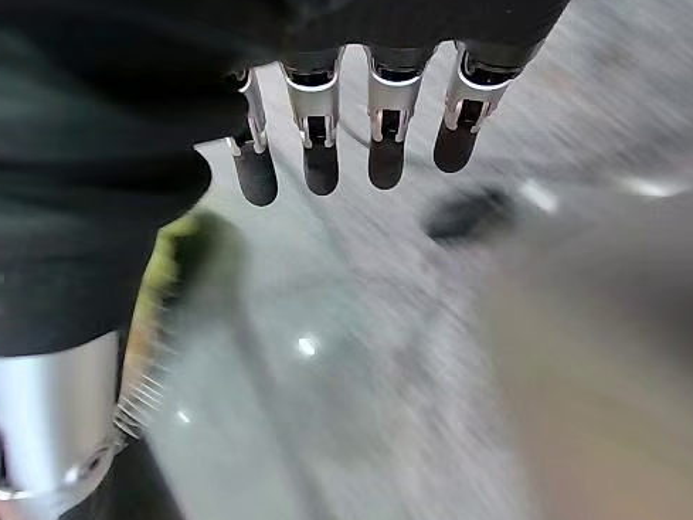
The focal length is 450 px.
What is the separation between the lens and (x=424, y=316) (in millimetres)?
651

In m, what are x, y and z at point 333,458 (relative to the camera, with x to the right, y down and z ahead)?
(-0.020, 0.308, 0.678)

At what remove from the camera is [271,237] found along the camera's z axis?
660 mm

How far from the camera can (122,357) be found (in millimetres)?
70

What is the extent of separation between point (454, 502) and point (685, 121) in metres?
0.618

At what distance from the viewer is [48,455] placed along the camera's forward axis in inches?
2.57

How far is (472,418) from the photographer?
2.159 feet

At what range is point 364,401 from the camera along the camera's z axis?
0.674m

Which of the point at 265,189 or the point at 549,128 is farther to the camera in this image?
the point at 549,128

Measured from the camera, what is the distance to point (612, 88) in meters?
0.580

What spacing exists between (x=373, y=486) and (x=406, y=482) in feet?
0.173

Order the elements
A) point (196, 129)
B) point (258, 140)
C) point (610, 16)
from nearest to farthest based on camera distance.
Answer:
point (196, 129), point (258, 140), point (610, 16)

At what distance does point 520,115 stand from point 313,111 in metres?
0.525

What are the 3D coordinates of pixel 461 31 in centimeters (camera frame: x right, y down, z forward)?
(1.9, -3.7, 7.5)

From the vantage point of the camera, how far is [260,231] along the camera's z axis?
659 millimetres

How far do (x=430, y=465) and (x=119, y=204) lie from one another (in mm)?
721

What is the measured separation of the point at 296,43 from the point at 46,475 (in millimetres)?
76

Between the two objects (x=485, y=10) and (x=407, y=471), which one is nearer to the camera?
(x=485, y=10)

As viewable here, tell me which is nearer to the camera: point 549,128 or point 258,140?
point 258,140

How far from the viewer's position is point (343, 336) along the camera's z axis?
670 millimetres

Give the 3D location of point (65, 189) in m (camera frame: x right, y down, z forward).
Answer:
(-0.029, -0.007, 0.046)

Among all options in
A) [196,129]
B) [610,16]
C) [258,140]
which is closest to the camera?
[196,129]

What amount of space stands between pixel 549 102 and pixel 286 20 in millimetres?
624
